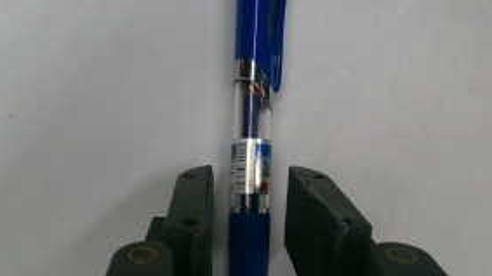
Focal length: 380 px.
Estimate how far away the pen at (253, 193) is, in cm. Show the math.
True span: about 1.0 cm
Edge pixels: (229, 193), (269, 194)
Apparent span = sqrt((269 - 229)^2 + (194 - 193)^2) = 40 px
Depth = focal length * true span / apparent span = 380 * 1.0 / 40 = 9.5 cm
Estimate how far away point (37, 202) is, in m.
0.109
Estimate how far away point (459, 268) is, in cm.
12.5
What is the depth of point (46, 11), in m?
0.110
